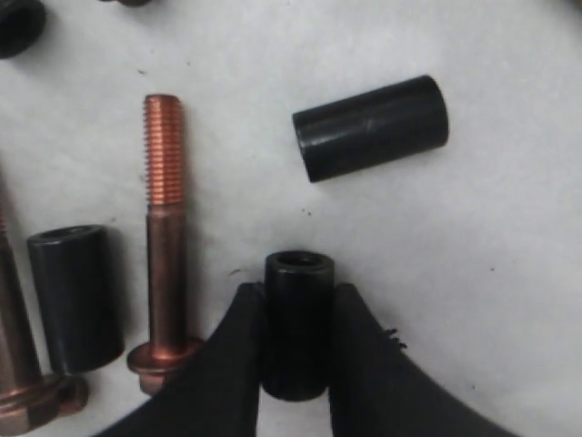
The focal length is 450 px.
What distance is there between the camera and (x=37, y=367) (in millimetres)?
114

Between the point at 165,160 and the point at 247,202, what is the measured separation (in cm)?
2.5

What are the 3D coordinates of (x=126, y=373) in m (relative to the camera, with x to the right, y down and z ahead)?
(-0.049, 0.050, 0.129)

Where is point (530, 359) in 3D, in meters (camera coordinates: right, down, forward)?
(0.069, 0.047, 0.132)

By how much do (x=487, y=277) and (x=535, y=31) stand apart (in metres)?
0.068

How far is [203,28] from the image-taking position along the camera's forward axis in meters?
0.115

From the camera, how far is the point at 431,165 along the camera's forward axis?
123 mm

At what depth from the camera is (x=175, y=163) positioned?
0.371 feet

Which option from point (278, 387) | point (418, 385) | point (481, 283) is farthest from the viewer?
point (481, 283)

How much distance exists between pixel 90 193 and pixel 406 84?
8.7 cm

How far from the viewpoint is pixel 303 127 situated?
0.350 ft

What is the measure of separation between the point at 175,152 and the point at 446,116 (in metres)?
0.067

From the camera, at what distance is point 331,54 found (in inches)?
4.62

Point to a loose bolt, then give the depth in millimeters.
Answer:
(167, 228), 113 millimeters

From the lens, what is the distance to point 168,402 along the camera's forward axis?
0.067 meters

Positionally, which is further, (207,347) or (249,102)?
(249,102)

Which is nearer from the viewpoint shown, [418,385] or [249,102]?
[418,385]

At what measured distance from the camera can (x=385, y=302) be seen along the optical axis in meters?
0.128
